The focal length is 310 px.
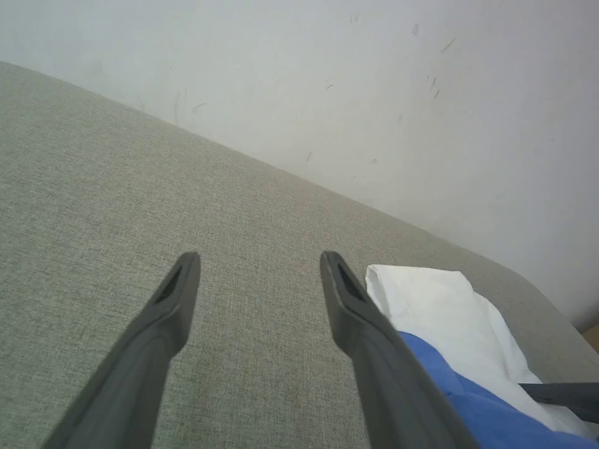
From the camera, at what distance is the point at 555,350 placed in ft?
1.406

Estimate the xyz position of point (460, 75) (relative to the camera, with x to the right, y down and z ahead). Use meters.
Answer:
(0.275, -0.258, 0.547)

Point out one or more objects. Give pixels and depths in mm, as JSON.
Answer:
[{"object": "pale wall", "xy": [435, 94], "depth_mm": 562}]

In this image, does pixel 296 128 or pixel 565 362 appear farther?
pixel 296 128

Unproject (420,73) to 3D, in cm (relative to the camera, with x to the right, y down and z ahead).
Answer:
(20.5, -25.9, 53.9)

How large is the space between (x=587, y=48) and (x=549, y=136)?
0.518 ft

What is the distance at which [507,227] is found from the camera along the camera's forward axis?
75.9cm

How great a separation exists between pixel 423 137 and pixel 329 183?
0.198 meters

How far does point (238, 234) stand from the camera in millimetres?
267

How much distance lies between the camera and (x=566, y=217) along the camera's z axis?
0.753 m

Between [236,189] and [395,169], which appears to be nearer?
[236,189]

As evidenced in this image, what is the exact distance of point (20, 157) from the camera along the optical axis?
0.720ft

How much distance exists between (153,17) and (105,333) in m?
0.501

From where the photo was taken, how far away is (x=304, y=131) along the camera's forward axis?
1.914ft

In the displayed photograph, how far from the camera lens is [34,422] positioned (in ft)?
0.412

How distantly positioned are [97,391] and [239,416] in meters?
0.136

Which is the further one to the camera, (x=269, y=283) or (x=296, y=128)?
(x=296, y=128)

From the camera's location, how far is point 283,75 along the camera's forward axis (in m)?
0.522
